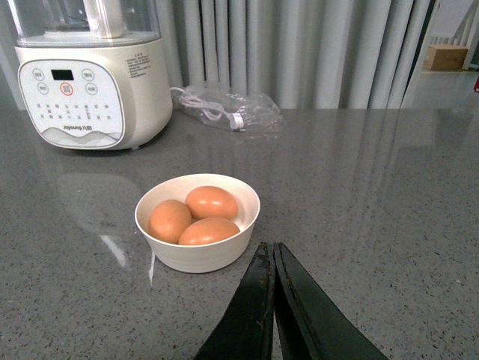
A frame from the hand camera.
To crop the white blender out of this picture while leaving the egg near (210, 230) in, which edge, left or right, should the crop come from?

Left.

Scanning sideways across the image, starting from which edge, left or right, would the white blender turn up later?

Right.

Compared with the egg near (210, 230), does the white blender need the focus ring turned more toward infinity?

Yes.

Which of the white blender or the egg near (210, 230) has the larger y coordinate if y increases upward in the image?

The white blender.

